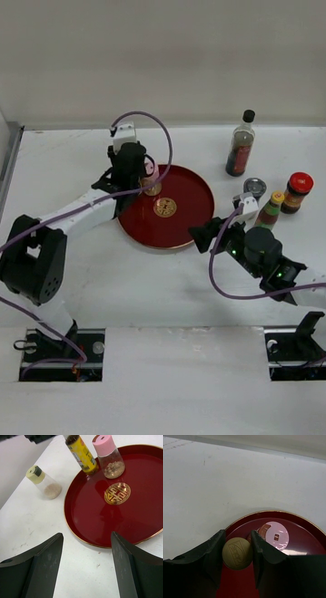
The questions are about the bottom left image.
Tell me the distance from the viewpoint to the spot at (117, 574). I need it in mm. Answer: 114 millimeters.
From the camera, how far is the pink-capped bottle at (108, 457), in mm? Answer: 318 millimeters.
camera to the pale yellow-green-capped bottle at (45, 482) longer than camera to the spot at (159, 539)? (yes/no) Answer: Yes.
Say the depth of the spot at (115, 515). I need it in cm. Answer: 31.6 centimeters.
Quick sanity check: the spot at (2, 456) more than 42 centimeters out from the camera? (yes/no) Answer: Yes.
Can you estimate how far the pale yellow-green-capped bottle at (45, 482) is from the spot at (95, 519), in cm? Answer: 20.2 centimeters.
